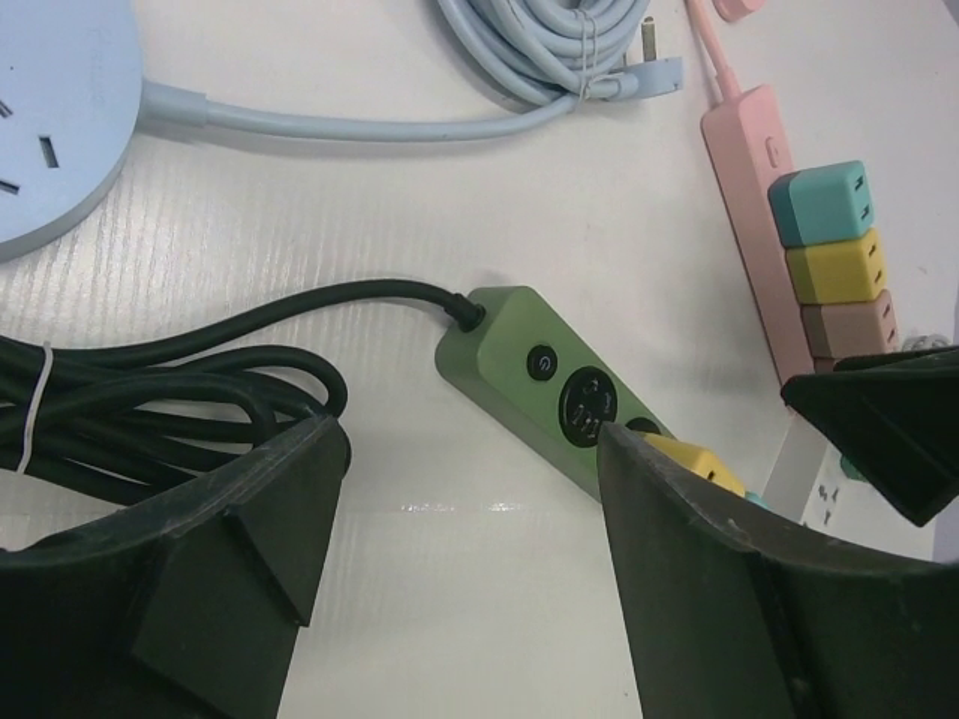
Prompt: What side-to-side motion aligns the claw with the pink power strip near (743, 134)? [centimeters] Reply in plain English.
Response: Looks like 15.3 cm right.

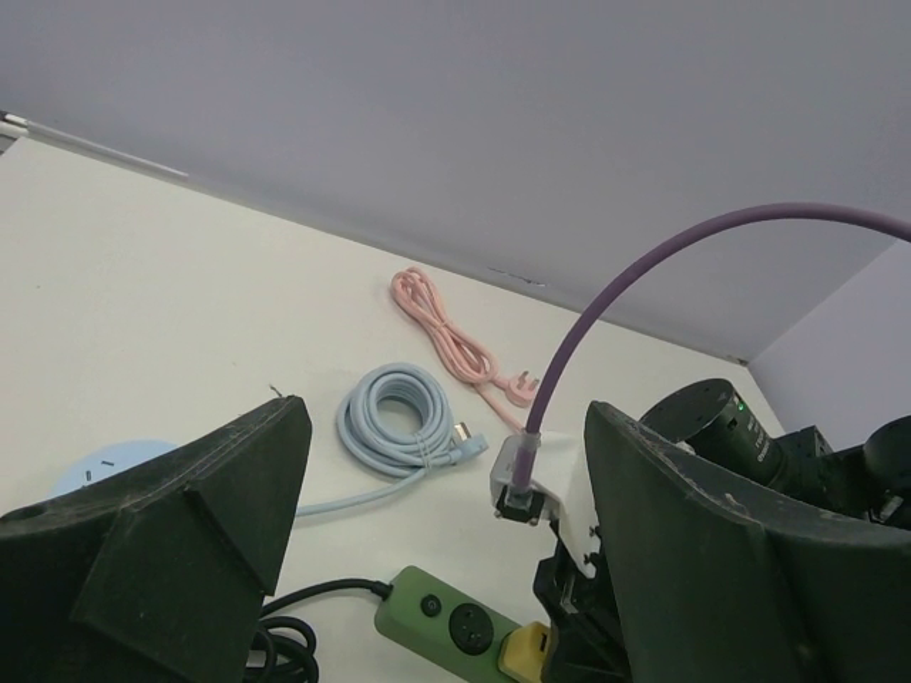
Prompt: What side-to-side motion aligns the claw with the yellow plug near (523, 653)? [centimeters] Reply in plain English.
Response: Looks like 4.7 cm right.

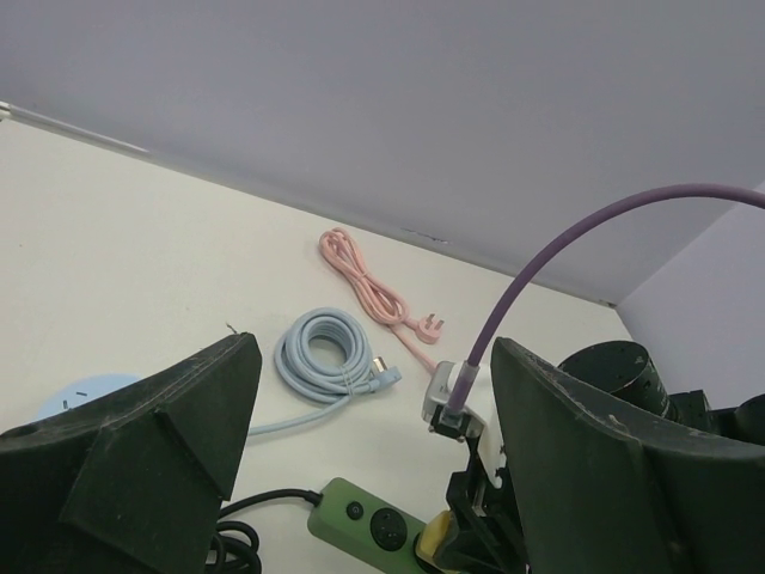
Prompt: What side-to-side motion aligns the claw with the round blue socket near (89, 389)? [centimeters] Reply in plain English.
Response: Looks like 24.6 cm left.

